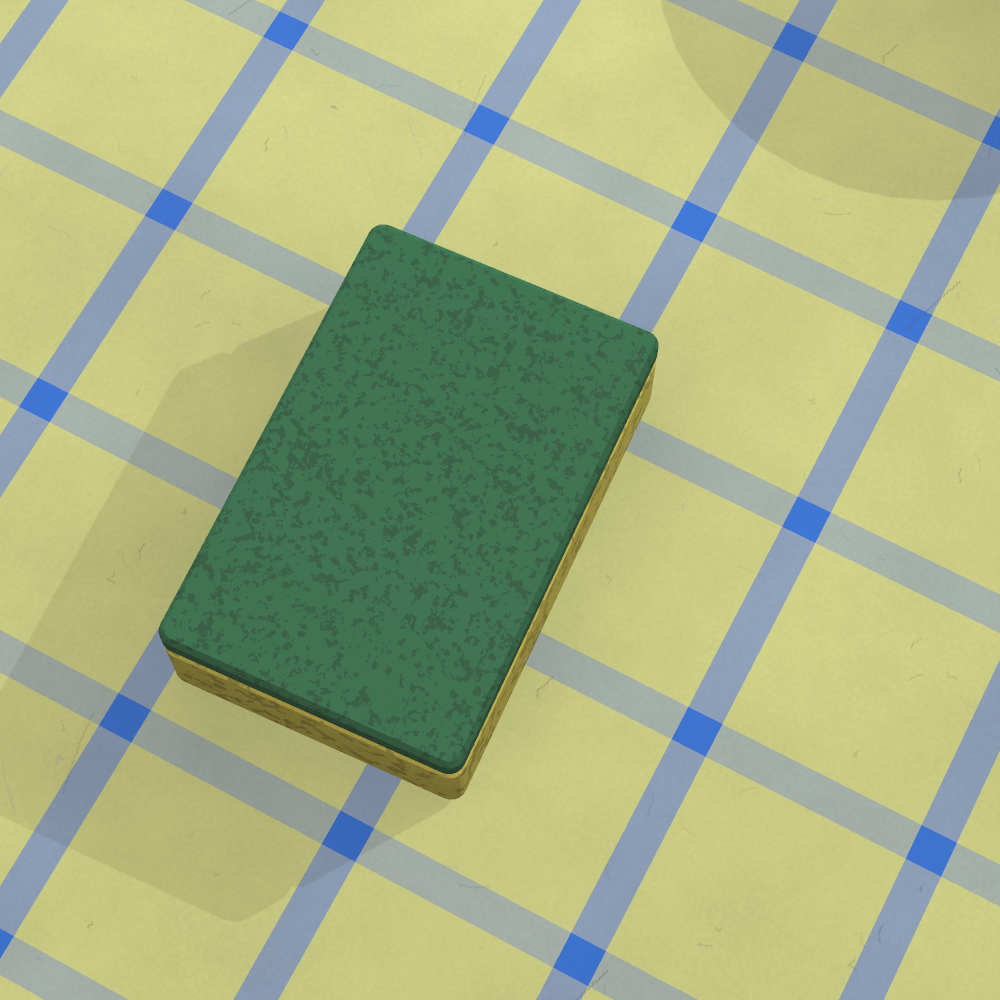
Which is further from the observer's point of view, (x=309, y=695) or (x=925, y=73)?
(x=925, y=73)

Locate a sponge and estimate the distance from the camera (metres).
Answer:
(412, 510), 0.413 metres

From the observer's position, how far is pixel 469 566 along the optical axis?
410mm

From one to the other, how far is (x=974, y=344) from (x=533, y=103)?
103mm

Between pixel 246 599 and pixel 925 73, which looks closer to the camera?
pixel 246 599

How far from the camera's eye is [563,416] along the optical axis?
420 mm

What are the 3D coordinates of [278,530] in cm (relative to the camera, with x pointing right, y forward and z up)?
(-4.0, 41.2, -0.5)

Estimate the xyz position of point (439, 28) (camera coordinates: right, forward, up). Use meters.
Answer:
(-0.013, 0.480, 0.099)

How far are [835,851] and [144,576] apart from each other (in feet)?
0.458

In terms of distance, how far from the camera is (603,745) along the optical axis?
42.5 centimetres

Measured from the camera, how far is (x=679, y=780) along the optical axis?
0.422 m

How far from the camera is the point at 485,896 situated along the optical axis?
41.5 cm

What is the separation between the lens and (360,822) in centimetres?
42.0

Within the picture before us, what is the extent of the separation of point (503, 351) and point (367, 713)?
0.073 m

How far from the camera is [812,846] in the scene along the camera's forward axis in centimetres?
41.8

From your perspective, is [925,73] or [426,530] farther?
[925,73]

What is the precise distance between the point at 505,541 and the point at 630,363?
0.042 metres

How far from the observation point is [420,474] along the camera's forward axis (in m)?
0.416
